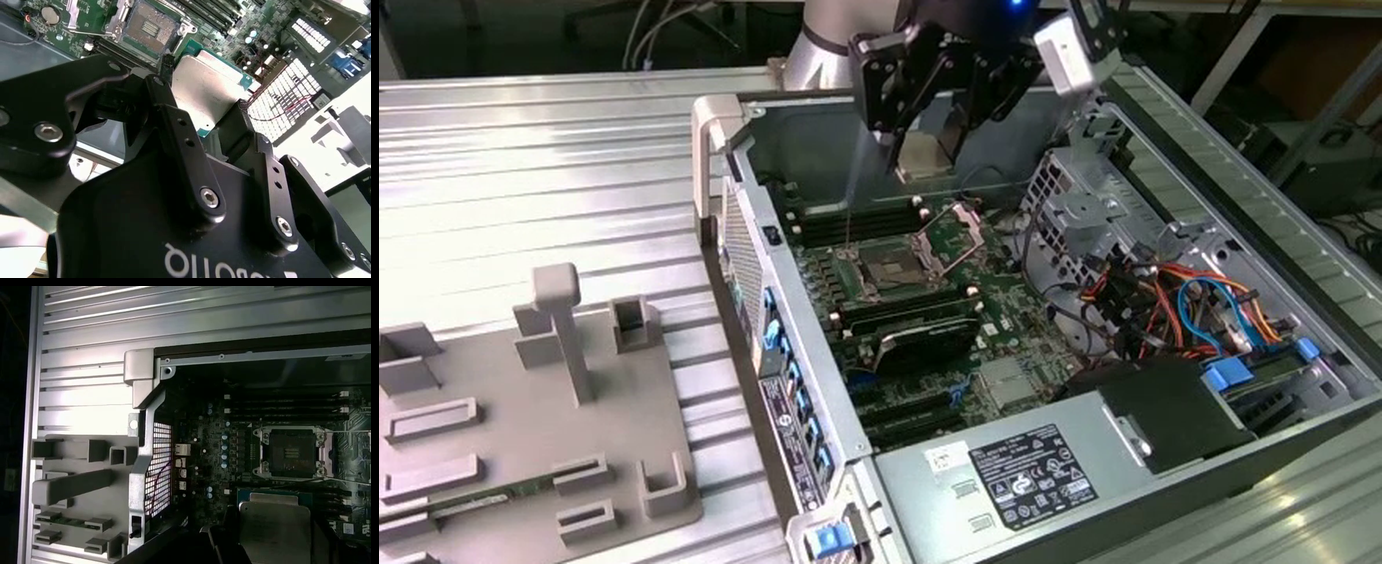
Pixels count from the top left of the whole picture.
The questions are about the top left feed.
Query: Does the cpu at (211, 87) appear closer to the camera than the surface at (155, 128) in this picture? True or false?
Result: false
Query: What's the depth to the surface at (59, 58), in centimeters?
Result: Approximately 31.3 cm.
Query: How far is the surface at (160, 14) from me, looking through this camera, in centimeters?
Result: It's about 28.0 cm away.
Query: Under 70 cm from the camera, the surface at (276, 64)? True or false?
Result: true
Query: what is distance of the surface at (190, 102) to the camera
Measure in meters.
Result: It's about 0.153 m away.
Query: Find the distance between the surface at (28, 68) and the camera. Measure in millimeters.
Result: Roughly 290 mm.
